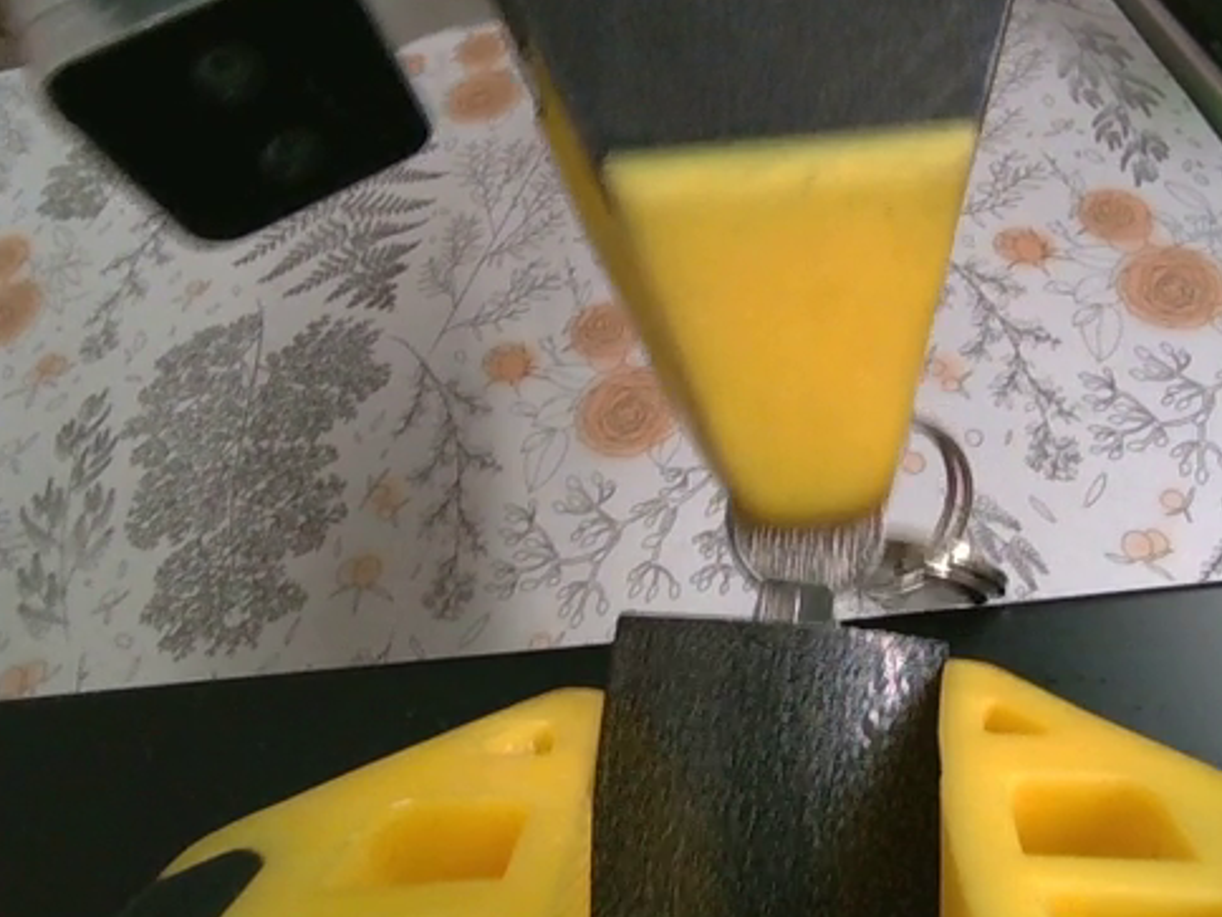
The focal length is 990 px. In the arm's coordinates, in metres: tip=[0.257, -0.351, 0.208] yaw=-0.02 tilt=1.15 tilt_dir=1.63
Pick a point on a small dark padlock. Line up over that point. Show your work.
Small dark padlock: pixel (771, 774)
Going straight down, the gripper lands at: (759, 727)
Gap right in the picture ≈ 0.002 m
Gap up in the picture ≈ -0.007 m
Picture right, in the arm's axes = (cos(yaw), sin(yaw)) = (cos(-0.02), sin(-0.02)) = (1.000, -0.020)
Picture up, in the arm's axes = (-sin(yaw), cos(yaw)) = (0.020, 1.000)
Move = gap right · picture right + gap up · picture up = 0.002 · (1.000, -0.020) + (-0.007) · (0.020, 1.000) = (0.002, -0.007) m
New position = tip + move = (0.257, -0.351) + (0.002, -0.007) = (0.259, -0.358) m
Length of the move = √(0.002² + (-0.007)²) = 0.007 m
Lined up to begin with (within 0.02 m)? 0.007 < 0.02, so yes
